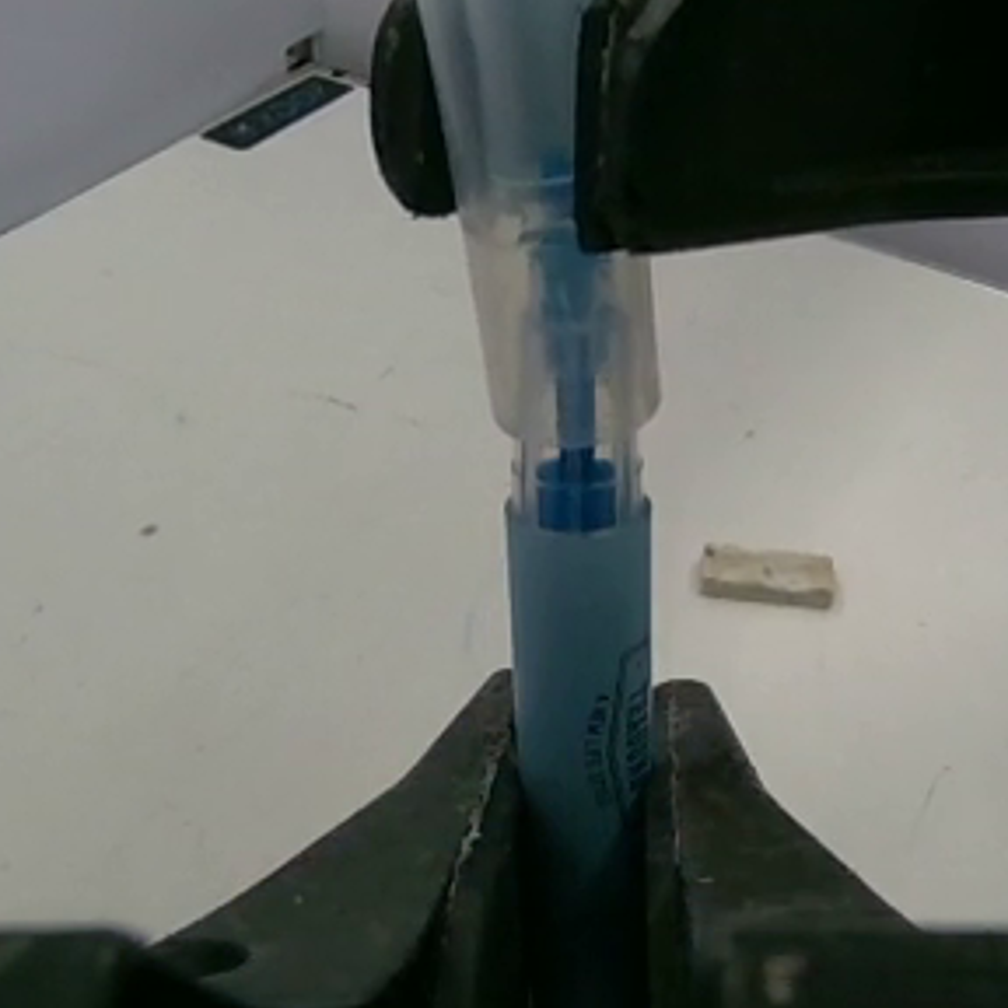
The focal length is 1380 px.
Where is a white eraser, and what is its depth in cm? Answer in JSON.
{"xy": [736, 575], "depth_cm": 55.7}
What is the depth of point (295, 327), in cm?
67.2
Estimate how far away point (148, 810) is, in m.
0.46
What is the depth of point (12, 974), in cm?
3.5
